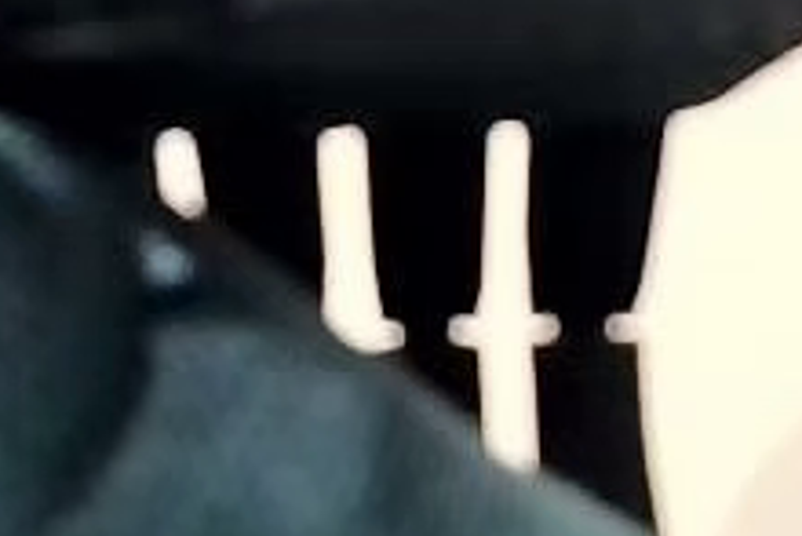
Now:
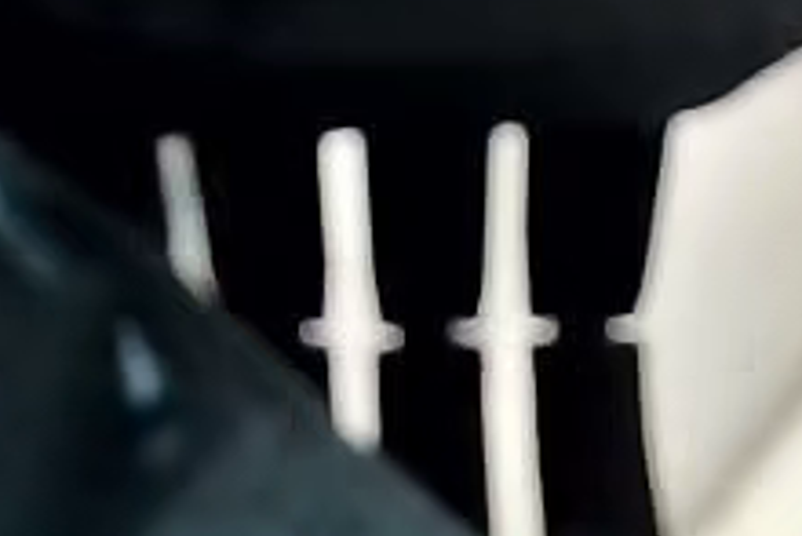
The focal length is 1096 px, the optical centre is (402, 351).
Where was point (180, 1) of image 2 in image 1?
on the gripper
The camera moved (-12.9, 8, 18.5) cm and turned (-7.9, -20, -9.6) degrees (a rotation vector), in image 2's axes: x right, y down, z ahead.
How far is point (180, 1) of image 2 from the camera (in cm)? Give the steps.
Same point in image 1: it moves with the camera, so can't triangulate
Estimated depth ~ 6.2 cm
